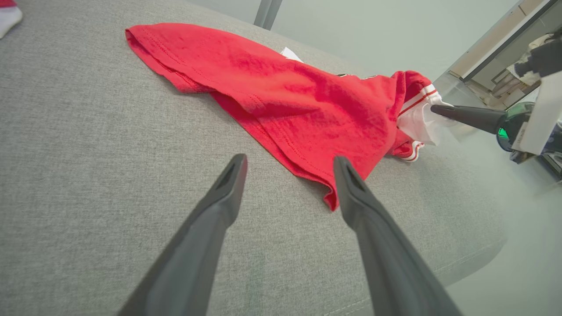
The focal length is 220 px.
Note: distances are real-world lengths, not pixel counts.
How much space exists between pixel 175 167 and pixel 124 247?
2.41 inches

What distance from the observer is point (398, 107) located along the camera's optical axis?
0.925 feet

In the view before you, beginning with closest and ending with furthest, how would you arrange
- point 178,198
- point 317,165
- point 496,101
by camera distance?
1. point 178,198
2. point 317,165
3. point 496,101

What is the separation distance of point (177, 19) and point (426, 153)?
0.45 metres

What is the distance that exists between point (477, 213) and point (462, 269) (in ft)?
0.36

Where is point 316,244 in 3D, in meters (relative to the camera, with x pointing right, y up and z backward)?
(0.032, -0.082, -0.189)

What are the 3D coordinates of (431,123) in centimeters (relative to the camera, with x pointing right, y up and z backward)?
(20.8, 4.0, -29.1)

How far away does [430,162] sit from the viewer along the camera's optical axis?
1.189 feet

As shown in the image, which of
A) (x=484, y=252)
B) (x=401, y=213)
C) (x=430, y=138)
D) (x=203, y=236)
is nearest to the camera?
(x=203, y=236)

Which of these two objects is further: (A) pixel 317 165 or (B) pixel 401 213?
(B) pixel 401 213

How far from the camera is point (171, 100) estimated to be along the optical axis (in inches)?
7.62

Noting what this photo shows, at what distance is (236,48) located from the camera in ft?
0.79

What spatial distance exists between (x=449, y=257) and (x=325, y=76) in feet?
0.95

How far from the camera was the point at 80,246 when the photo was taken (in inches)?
4.67

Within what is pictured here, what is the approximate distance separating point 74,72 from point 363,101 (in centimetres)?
27.3

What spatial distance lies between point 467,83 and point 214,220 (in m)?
4.19

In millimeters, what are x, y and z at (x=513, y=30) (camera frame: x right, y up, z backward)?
(2687, 1413, -2276)

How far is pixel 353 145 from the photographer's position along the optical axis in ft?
0.79

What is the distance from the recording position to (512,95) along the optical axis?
273.6cm

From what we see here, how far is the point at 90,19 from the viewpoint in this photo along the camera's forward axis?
0.21 m

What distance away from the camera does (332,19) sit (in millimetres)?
729

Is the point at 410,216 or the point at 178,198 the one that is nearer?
the point at 178,198

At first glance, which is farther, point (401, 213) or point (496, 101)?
point (496, 101)
